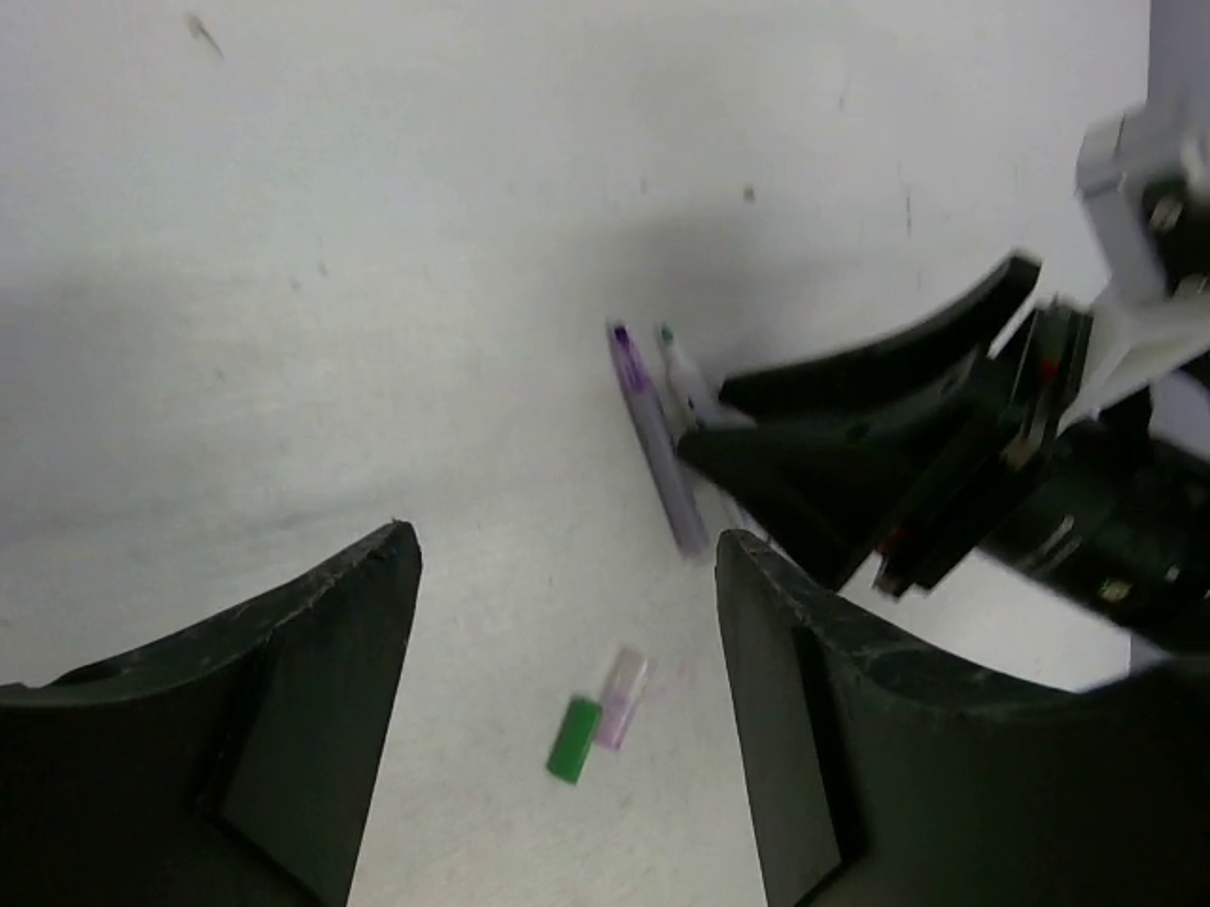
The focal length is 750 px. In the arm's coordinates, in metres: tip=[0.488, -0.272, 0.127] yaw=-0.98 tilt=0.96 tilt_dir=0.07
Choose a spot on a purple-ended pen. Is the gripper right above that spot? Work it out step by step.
Purple-ended pen: at (639, 395)
Where the gripper would land: (378, 484)
Offset right in the image ≈ 0.100 m
Offset up in the image ≈ 0.028 m
Image right, in the arm's axes = (cos(yaw), sin(yaw)) = (cos(-0.98), sin(-0.98)) = (0.557, -0.830)
Image up, in the arm's axes = (-sin(yaw), cos(yaw)) = (0.830, 0.557)
Move = offset right × image right + offset up × image up = 0.100 × (0.557, -0.830) + 0.028 × (0.830, 0.557) = (0.079, -0.067) m
Goal = tip + move = (0.488, -0.272) + (0.079, -0.067) = (0.567, -0.339) m
Distance to move = √(0.079² + (-0.067)²) = 0.104 m
Lined up (within 0.02 m)? 0.104 ≥ 0.02, so no
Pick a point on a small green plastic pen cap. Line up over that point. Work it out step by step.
Small green plastic pen cap: at (570, 754)
Where the gripper would land: (378, 484)
Offset right in the image ≈ 0.072 m
Offset up in the image ≈ -0.112 m
Image right, in the arm's axes = (cos(yaw), sin(yaw)) = (cos(-0.98), sin(-0.98)) = (0.557, -0.830)
Image up, in the arm's axes = (-sin(yaw), cos(yaw)) = (0.830, 0.557)
Move = offset right × image right + offset up × image up = 0.072 × (0.557, -0.830) + (-0.112) × (0.830, 0.557) = (-0.053, -0.122) m
Goal = tip + move = (0.488, -0.272) + (-0.053, -0.122) = (0.435, -0.394) m
Distance to move = √((-0.053)² + (-0.122)²) = 0.133 m
Already lined up (within 0.02 m)? 0.133 ≥ 0.02, so no
